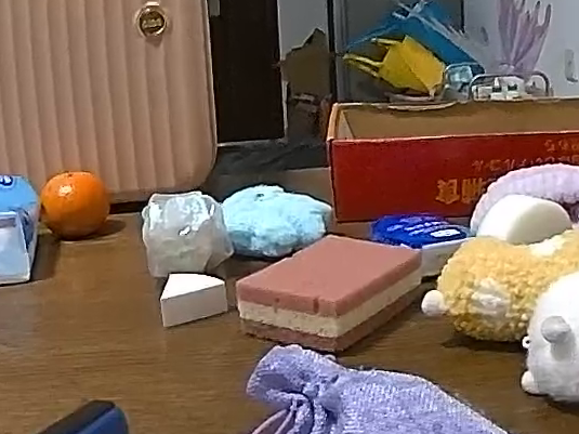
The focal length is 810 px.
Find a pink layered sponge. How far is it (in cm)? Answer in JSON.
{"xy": [328, 288], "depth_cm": 44.8}
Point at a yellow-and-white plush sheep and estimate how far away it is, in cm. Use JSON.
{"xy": [556, 303], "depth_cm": 38.1}
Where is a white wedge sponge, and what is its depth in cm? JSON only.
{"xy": [191, 297], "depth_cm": 48.3}
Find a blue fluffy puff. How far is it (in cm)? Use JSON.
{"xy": [275, 221], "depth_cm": 59.5}
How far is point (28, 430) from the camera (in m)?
0.36
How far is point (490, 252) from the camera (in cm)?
43.8
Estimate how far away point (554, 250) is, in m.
0.42
